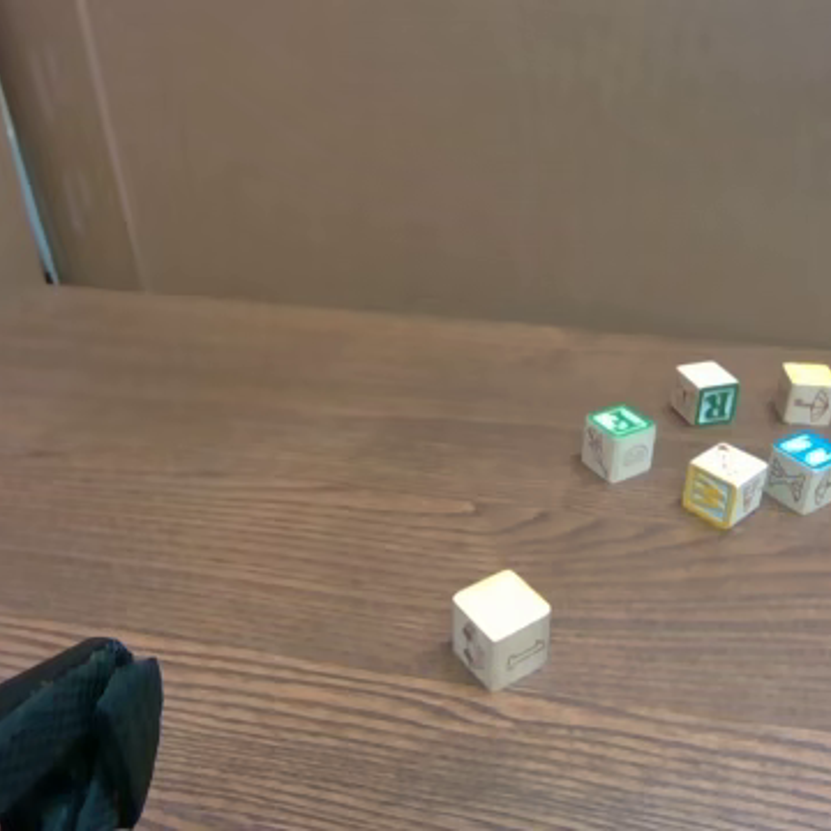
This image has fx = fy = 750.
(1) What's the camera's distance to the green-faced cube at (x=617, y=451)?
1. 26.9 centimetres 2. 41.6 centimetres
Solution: 2.
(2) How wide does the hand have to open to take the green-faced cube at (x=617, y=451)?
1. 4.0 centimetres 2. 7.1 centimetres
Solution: 1.
